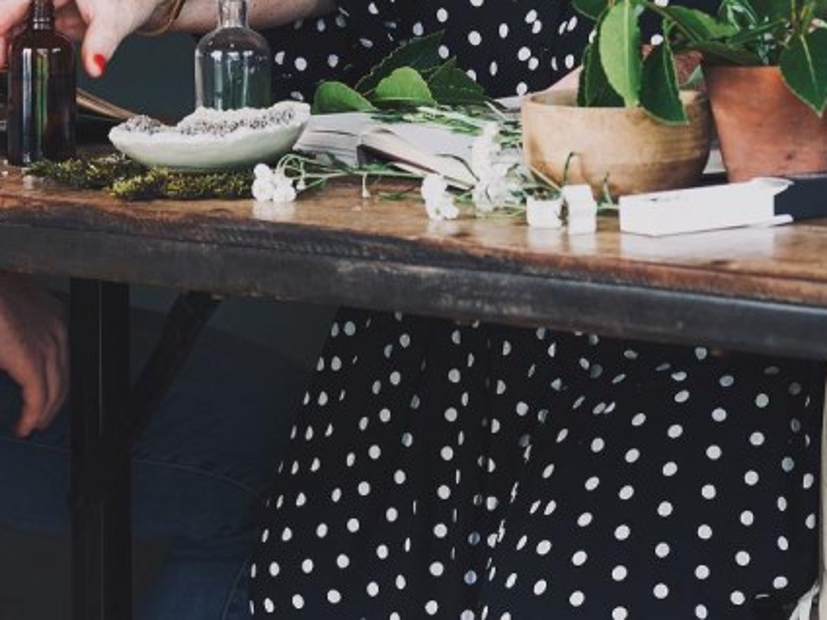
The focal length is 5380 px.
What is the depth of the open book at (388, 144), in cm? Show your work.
Edges: (297, 141), (474, 179)
True size ≈ 13.0 cm
Size in pixels = √((474 − 297)² + (179 − 141)²) = 181 px
Depth = focal length × true size ÷ size in pixels = 5380 × 13.0 ÷ 181 = 386.4 cm
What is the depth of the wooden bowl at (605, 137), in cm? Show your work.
Edges: (521, 129), (712, 151)
True size ≈ 13.1 cm
Size in pixels = √((712 − 521)² + (151 − 129)²) = 192 px
Depth = focal length × true size ÷ size in pixels = 5380 × 13.1 ÷ 192 = 367.1 cm
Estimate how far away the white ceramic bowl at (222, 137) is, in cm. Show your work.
Edges: (108, 138), (310, 119)
True size ≈ 14.3 cm
Size in pixels = √((310 − 108)² + (138 − 119)²) = 203 px
Depth = focal length × true size ÷ size in pixels = 5380 × 14.3 ÷ 203 = 379.0 cm
